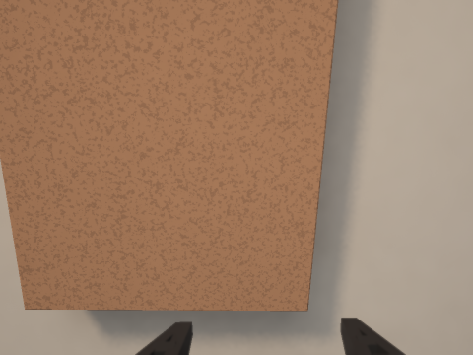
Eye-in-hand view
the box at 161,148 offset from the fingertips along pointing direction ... 96 mm
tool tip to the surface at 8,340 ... 249 mm
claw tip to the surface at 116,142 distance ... 125 mm
